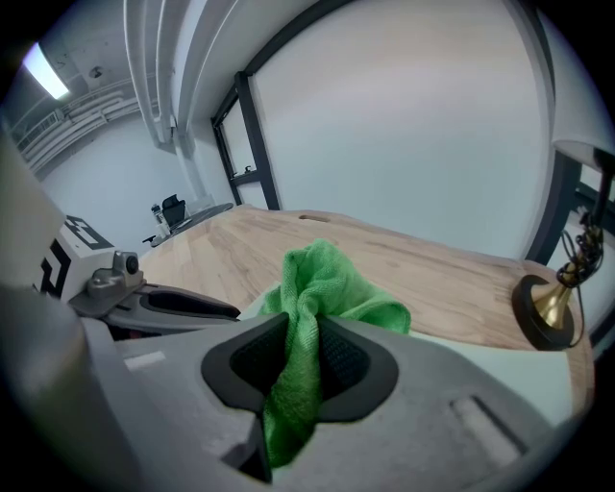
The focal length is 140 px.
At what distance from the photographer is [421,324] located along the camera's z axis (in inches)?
5.13

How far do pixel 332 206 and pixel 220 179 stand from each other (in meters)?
1.586

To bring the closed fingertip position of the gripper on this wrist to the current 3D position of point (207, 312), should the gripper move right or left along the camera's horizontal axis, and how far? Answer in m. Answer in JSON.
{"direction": "left", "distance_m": 0.091}

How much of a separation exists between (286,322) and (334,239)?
0.811 ft

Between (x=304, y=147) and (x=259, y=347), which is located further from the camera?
(x=304, y=147)

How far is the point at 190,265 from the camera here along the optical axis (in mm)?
344

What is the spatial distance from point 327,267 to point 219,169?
6.799 feet

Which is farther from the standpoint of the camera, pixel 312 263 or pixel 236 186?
pixel 236 186

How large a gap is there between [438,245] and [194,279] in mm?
526

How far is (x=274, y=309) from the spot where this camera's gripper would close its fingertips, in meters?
0.018

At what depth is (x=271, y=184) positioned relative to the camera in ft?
3.847

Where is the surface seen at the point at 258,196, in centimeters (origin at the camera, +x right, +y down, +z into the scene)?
(-49.7, -49.0, 144.1)

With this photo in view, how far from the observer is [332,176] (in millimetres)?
759

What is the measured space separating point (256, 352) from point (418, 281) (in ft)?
0.737

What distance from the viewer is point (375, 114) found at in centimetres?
44.8

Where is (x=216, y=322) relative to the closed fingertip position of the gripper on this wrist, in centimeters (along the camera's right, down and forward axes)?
(-7.3, 1.8, 0.3)

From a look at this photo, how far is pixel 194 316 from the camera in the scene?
0.107 metres

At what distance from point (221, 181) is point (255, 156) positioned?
0.904 meters

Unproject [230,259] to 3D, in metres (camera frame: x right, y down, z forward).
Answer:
(-0.184, 0.041, 0.331)

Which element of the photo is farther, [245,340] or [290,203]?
[290,203]

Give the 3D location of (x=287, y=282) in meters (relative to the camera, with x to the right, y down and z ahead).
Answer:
(-0.013, 0.029, 0.107)

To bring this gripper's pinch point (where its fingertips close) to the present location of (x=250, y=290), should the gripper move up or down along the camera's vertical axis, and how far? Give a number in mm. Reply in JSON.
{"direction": "down", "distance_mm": 28}

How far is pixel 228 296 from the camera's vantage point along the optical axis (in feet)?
0.747

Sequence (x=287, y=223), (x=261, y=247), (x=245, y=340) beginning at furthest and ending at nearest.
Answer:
1. (x=287, y=223)
2. (x=261, y=247)
3. (x=245, y=340)

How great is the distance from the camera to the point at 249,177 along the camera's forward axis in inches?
53.59

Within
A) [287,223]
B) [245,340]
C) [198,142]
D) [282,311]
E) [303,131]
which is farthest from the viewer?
[198,142]

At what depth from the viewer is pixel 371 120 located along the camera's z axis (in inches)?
18.62
